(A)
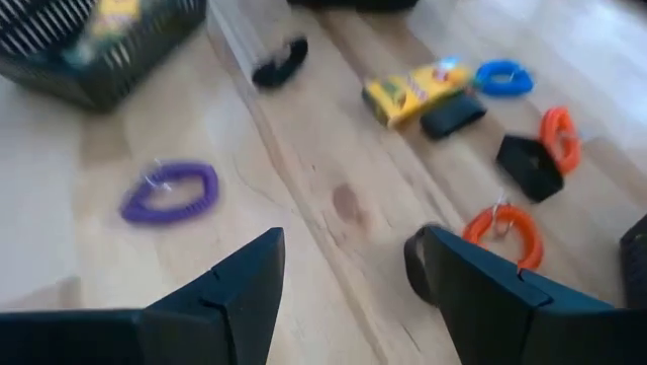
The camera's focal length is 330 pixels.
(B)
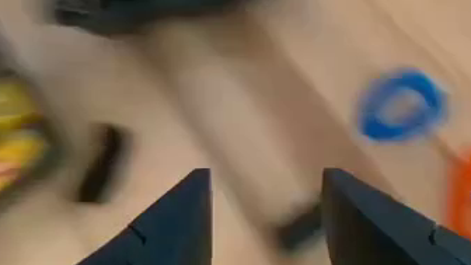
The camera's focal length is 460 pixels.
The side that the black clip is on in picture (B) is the left.
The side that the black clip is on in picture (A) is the right.
